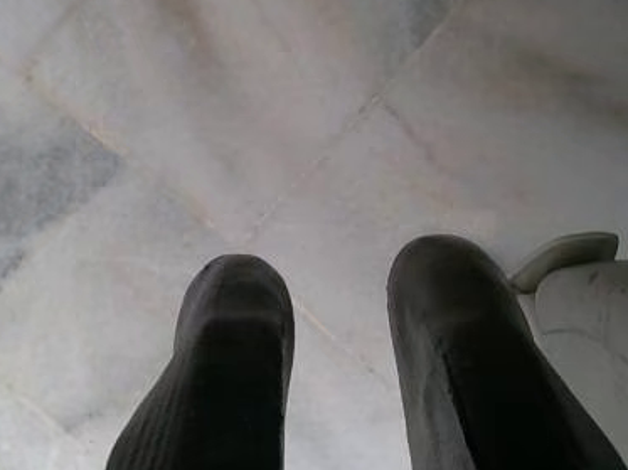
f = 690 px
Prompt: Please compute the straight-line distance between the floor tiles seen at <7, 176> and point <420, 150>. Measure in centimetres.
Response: Roughly 40.8 centimetres.

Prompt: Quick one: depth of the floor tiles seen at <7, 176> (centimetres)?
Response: Somewhere near 68.0 centimetres.

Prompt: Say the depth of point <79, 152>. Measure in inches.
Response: 26.4 inches, roughly.

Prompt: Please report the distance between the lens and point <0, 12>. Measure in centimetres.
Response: About 67.1 centimetres from the camera.

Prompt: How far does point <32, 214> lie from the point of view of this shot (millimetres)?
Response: It's about 680 millimetres away.

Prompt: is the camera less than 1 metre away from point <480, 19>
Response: yes

